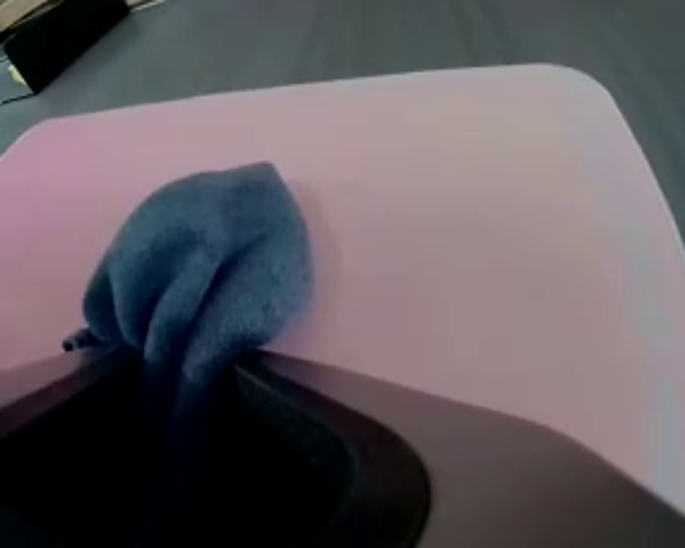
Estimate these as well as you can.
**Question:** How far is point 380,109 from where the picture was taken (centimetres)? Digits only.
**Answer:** 18.6

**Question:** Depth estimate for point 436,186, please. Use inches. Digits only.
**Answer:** 6.1

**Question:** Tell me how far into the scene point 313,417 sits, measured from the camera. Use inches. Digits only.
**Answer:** 3.0

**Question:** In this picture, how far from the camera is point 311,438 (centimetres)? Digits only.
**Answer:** 7.8

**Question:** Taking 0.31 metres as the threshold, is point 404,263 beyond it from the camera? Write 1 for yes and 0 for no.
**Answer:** 0

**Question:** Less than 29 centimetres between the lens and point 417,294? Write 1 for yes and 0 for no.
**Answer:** 1

